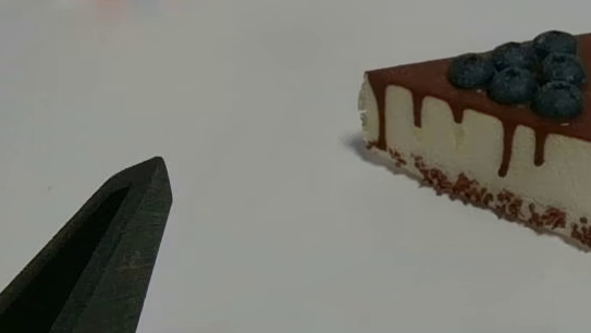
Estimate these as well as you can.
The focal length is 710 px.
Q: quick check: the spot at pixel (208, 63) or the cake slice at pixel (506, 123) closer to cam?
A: It's the cake slice at pixel (506, 123).
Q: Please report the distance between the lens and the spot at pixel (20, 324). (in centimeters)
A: The camera is 8.6 cm from the spot at pixel (20, 324).
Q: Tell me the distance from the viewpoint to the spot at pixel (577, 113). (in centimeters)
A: The camera is 21.5 cm from the spot at pixel (577, 113).
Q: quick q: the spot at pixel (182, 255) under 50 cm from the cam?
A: Yes
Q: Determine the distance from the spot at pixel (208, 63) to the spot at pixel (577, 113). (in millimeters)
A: It comes to 192 mm.
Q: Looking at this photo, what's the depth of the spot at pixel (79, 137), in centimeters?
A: Roughly 31.7 cm.
